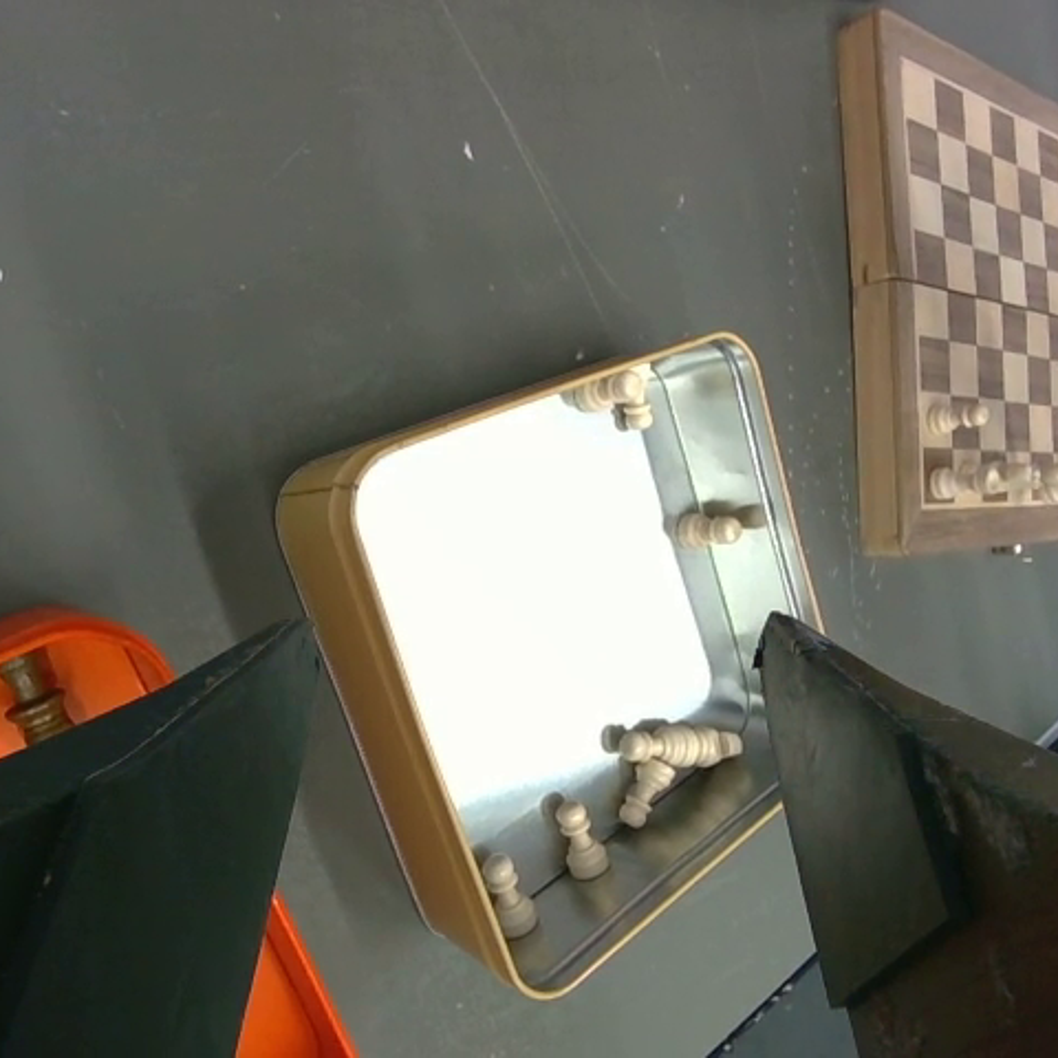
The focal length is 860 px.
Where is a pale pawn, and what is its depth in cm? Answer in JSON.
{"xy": [589, 860], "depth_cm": 32.7}
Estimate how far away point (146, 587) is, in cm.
25.4
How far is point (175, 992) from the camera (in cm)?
9.3
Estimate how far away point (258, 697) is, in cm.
11.9
